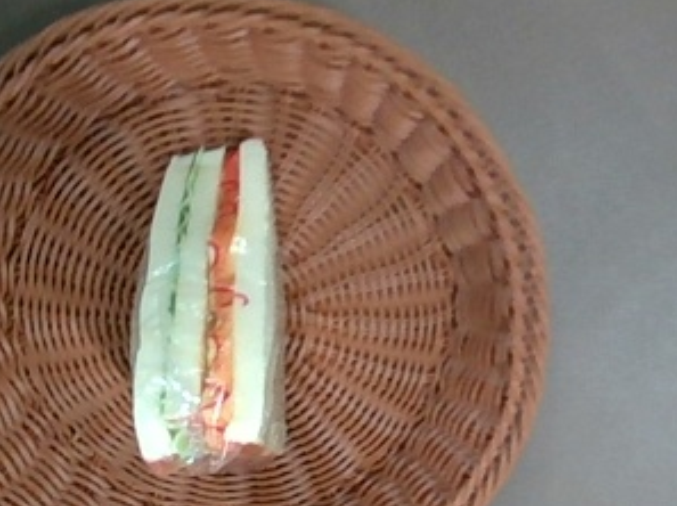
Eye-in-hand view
Where in the image can you see the sandwich?
<208, 308>
What's the distance to the point at <288, 404> from the camera position (cm)? Just the number.
43.6
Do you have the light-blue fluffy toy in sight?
No.
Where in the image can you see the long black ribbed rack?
Not in view.
the point at <520, 247> vs the point at <623, 447>, which is further away
point at <623, 447>
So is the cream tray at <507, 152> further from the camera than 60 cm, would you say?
Not in the image.
I want to know how far the basket at <409, 172> is from the point at <19, 28>. (Unit: cm) Just the number.
19.8
